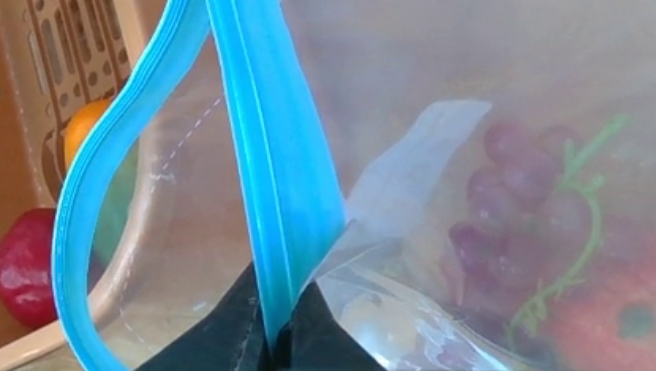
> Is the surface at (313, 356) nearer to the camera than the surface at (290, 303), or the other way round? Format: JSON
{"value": "surface at (313, 356)"}
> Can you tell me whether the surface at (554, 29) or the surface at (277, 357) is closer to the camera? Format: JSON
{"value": "surface at (277, 357)"}
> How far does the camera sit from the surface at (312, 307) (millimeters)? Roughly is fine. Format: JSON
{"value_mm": 114}
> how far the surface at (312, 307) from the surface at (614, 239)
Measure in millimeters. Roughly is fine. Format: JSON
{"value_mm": 218}
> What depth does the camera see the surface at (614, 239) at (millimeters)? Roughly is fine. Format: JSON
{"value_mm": 292}
